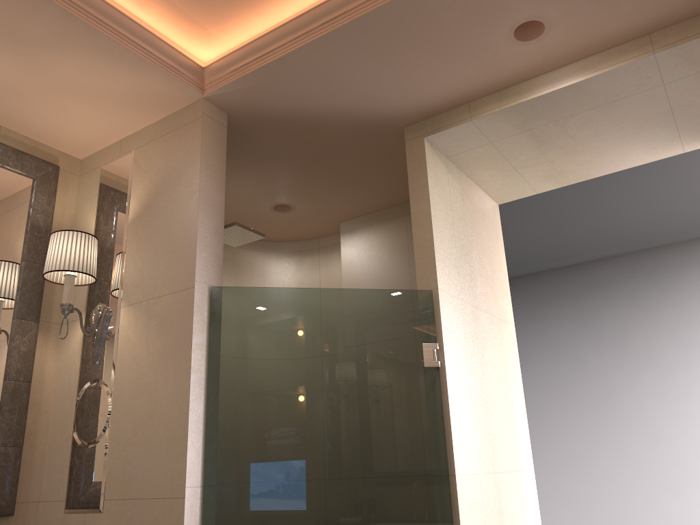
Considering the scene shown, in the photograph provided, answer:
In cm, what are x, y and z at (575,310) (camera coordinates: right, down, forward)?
(171, 37, 459)

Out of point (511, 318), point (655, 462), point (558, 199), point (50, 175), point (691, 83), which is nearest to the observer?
point (691, 83)

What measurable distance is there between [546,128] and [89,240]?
176 cm

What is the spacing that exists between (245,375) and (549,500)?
266cm

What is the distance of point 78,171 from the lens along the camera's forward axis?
256 centimetres

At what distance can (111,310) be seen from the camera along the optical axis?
2.18m

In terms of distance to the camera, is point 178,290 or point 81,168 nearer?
point 178,290

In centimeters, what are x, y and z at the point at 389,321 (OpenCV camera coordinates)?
(38, 57, 580)

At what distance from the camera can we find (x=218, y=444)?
4.96 meters

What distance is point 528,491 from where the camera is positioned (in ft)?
8.14

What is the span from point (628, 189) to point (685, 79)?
144 cm

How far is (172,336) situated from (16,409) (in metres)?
0.65

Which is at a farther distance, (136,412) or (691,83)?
(691,83)

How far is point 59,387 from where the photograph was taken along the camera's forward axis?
2248 mm

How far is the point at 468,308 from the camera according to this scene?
2378 millimetres

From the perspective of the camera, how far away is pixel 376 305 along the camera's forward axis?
5.86m

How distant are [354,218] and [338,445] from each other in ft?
8.97

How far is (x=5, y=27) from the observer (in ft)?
6.02

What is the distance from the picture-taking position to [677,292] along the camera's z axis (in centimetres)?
423

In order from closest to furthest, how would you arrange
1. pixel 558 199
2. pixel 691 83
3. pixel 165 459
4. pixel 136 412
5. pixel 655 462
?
1. pixel 165 459
2. pixel 136 412
3. pixel 691 83
4. pixel 558 199
5. pixel 655 462

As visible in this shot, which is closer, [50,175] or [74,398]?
[74,398]

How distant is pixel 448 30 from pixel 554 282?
322 centimetres

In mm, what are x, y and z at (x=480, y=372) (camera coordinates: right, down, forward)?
(501, 422, 2334)
